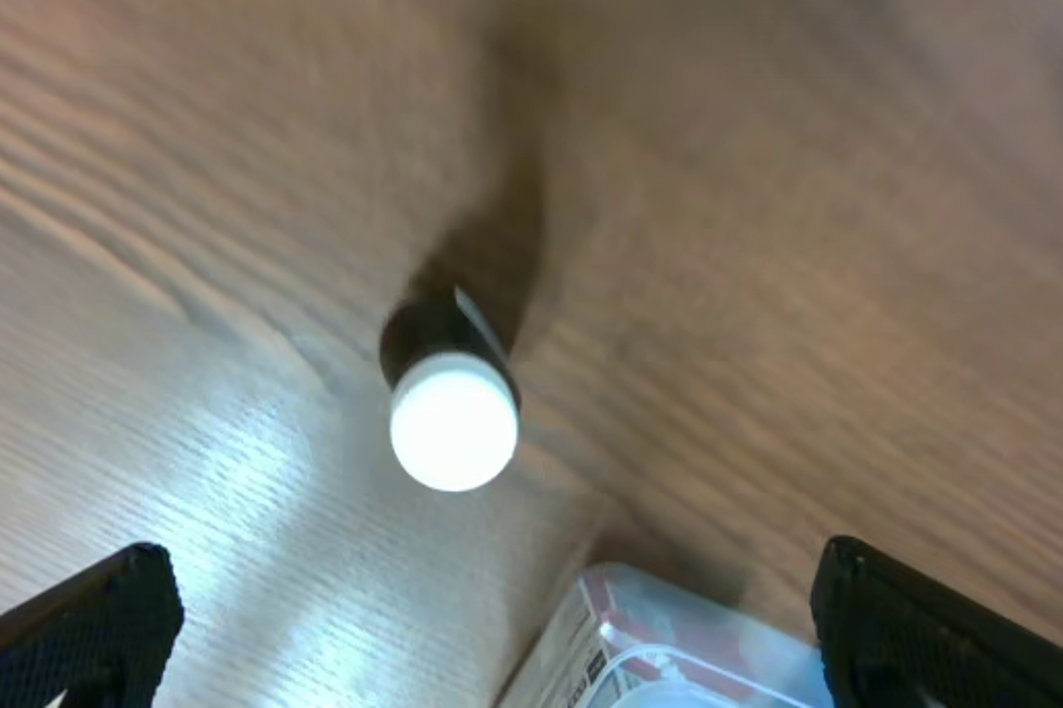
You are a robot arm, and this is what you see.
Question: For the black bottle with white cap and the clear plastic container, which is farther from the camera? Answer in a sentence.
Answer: Comparing the black bottle with white cap with the clear plastic container, the object at greater depth is the clear plastic container.

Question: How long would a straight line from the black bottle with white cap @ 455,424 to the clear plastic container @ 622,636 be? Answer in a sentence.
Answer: A string stretched from the black bottle with white cap @ 455,424 to the clear plastic container @ 622,636 would measure 136 mm.

